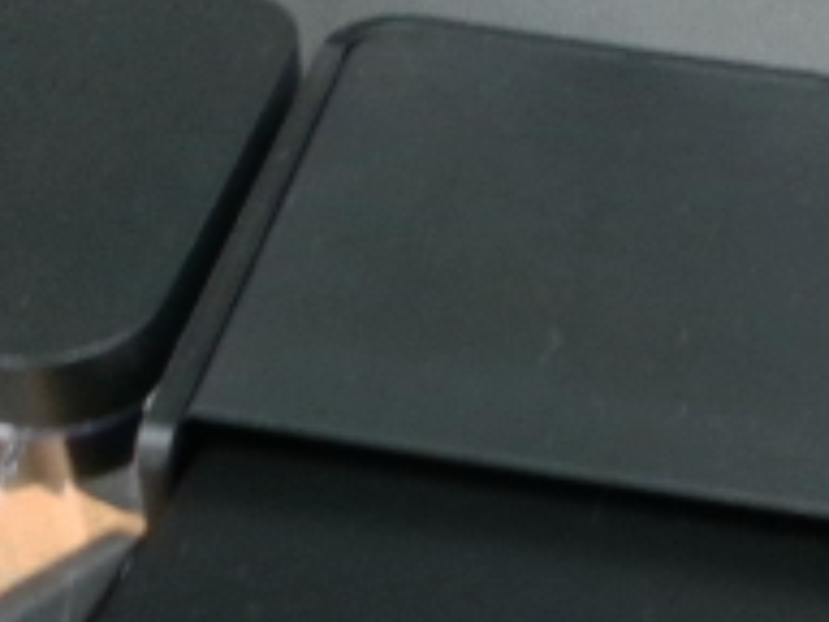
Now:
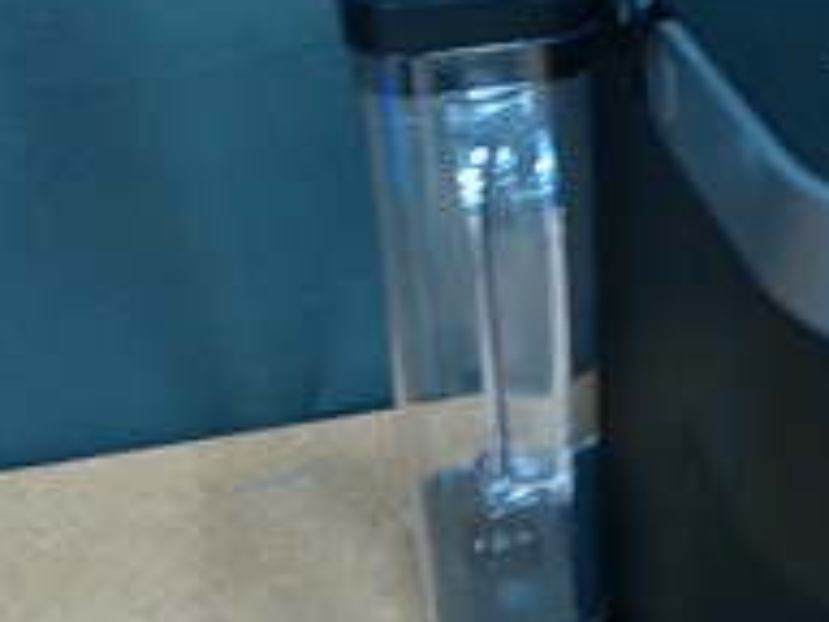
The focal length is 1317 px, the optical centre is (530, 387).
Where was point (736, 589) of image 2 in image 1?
out of view
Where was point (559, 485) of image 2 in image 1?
out of view
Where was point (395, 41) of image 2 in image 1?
out of view
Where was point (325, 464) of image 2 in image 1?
hidden
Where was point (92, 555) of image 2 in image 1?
out of view
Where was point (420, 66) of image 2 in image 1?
out of view
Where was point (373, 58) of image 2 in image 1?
out of view
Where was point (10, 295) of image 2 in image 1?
out of view
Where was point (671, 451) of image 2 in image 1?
out of view
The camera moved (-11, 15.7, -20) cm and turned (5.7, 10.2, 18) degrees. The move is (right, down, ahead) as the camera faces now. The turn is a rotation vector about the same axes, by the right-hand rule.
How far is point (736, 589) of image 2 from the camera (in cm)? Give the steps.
In image 1: out of view, so can't triangulate
Depth by eye: about 44.9 cm
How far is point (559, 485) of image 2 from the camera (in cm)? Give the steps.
In image 1: out of view, so can't triangulate
Depth by eye: about 44.4 cm
